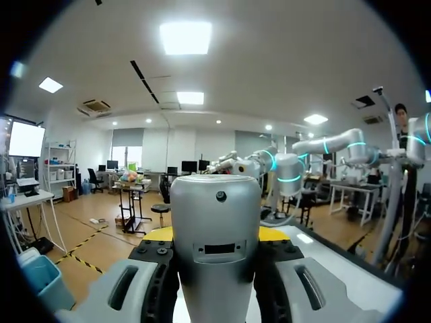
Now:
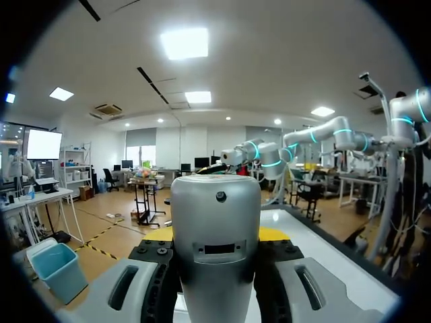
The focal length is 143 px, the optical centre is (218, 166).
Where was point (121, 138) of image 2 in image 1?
[107, 137]
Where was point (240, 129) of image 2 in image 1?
[230, 133]
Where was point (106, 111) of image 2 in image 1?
[94, 107]
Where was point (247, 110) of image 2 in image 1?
[239, 114]
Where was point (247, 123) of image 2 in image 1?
[237, 127]
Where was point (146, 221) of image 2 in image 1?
[131, 229]
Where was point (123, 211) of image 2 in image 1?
[107, 216]
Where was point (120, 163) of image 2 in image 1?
[105, 163]
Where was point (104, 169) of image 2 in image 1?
[89, 169]
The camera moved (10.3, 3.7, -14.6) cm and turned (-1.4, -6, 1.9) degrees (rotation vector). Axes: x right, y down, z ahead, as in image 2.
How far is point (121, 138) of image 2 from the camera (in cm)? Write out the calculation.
Match in image 1: (107, 137)
Lens distortion: too large to triangulate
Depth ≈ 477.9 cm
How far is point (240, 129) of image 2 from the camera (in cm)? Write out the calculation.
Match in image 1: (230, 133)
Lens distortion: small
With the camera's turn undone = (230, 133) rotated by (1.4, 6, -1.9) degrees = (244, 128)
Shift in x = 244 - 240 = 4 px, too small to triangulate
Depth ≈ 495.5 cm
